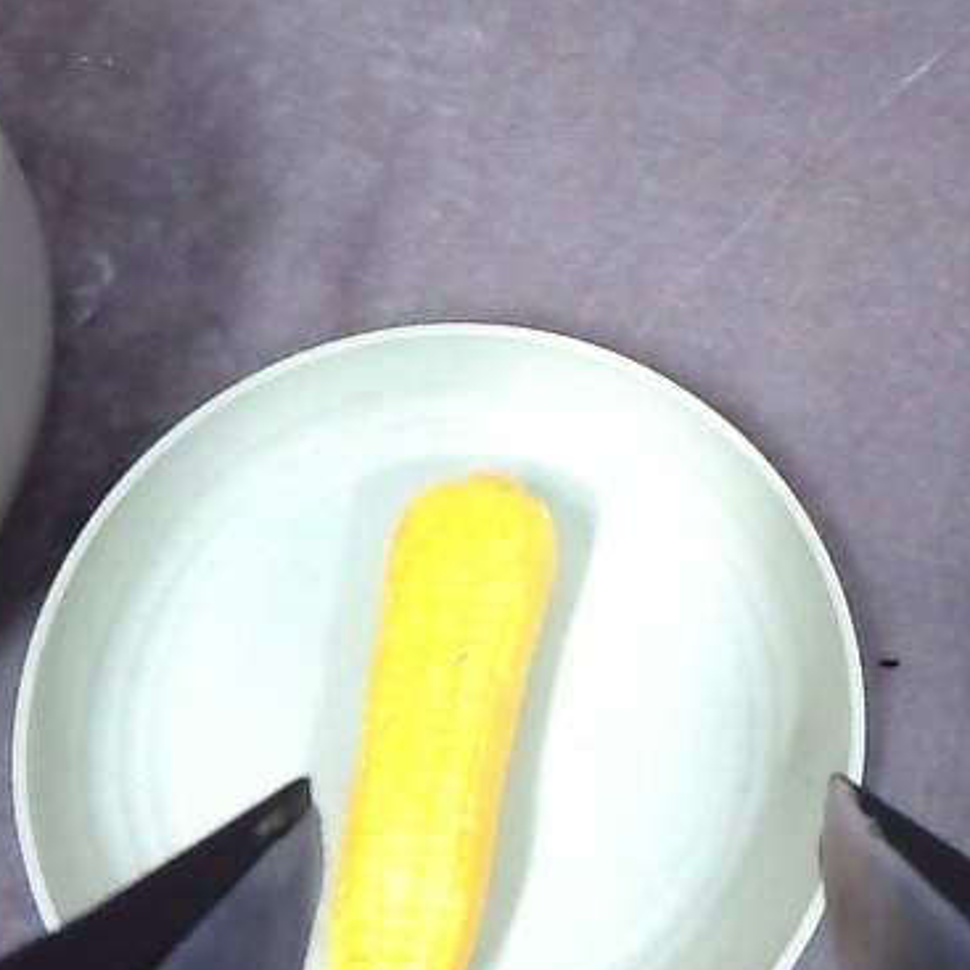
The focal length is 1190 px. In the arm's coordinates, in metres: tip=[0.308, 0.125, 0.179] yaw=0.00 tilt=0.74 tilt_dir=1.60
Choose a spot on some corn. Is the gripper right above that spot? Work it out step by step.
Corn: pixel (450, 754)
Going straight down, the gripper lands at: (578, 933)
Error right in the image ≈ -0.028 m
Error up in the image ≈ 0.034 m
Image right, in the arm's axes = (cos(yaw), sin(yaw)) = (cos(0.00), sin(0.00)) = (1.000, 0.000)
Image up, in the arm's axes = (-sin(yaw), cos(yaw)) = (0.000, 1.000)
Move = error right * image right + error up * image up = -0.028 * (1.000, 0.000) + 0.034 * (0.000, 1.000) = (-0.028, 0.034) m
Goal = tip + move = (0.308, 0.125) + (-0.028, 0.034) = (0.280, 0.159) m
Distance to move = sqrt((-0.028)^2 + 0.034^2) = 0.044 m
Lined up (within 0.02 m)? 0.044 >= 0.02, so no
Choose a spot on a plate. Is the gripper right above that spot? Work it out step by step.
Plate: pixel (186, 611)
Going straight down, the gripper lands at: (578, 933)
Error right in the image ≈ -0.102 m
Error up in the image ≈ 0.078 m
Image right, in the arm's axes = (cos(yaw), sin(yaw)) = (cos(0.00), sin(0.00)) = (1.000, 0.000)
Image up, in the arm's axes = (-sin(yaw), cos(yaw)) = (0.000, 1.000)
Move = error right * image right + error up * image up = -0.102 * (1.000, 0.000) + 0.078 * (0.000, 1.000) = (-0.102, 0.078) m
Goal = tip + move = (0.308, 0.125) + (-0.102, 0.078) = (0.206, 0.203) m
Distance to move = sqrt((-0.102)^2 + 0.078^2) = 0.128 m
Lined up (within 0.02 m)? 0.128 >= 0.02, so no
